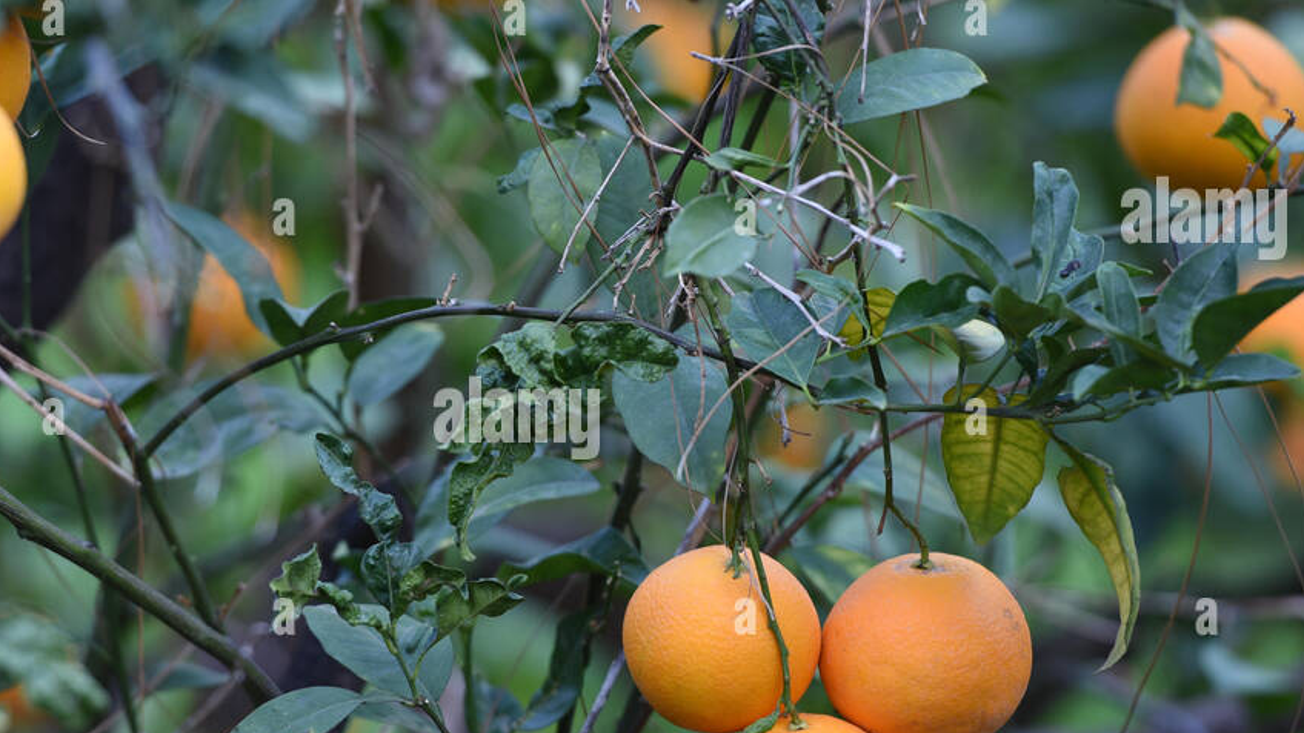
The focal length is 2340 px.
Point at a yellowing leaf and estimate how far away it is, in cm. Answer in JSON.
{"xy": [1104, 533], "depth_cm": 80.6}
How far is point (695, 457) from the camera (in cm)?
82.1
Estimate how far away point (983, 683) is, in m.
0.762
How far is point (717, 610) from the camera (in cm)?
76.4
